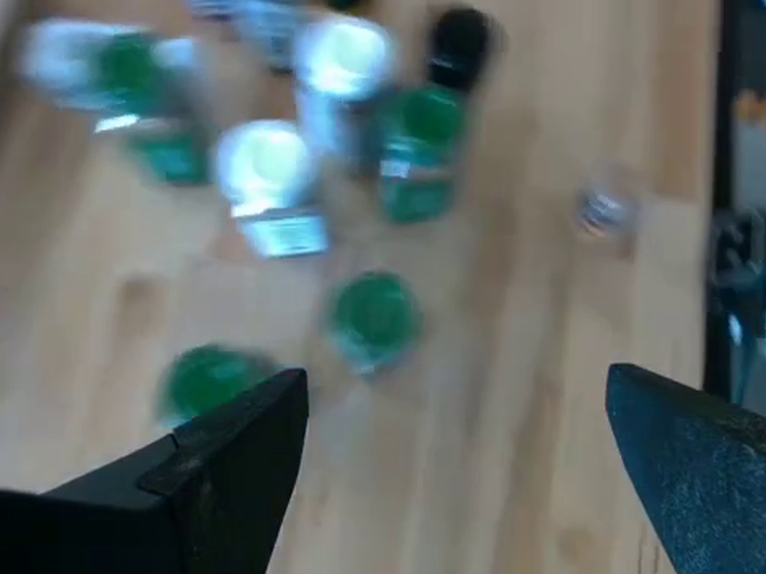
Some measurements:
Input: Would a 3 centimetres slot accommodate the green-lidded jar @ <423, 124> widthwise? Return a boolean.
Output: False
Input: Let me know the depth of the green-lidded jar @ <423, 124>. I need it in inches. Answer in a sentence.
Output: Along the camera's viewing axis, the green-lidded jar @ <423, 124> is 10.9 inches out.
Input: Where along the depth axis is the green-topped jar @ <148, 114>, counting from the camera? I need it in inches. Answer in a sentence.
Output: The green-topped jar @ <148, 114> appears at a camera distance of 11.2 inches.
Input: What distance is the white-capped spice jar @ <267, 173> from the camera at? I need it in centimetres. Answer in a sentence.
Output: The range from the camera to the white-capped spice jar @ <267, 173> is 26.8 centimetres.
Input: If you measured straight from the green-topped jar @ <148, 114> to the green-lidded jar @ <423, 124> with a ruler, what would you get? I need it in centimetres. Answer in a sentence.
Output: The green-lidded jar @ <423, 124> lies at a distance from the green-topped jar @ <148, 114> of about 15.0 centimetres.
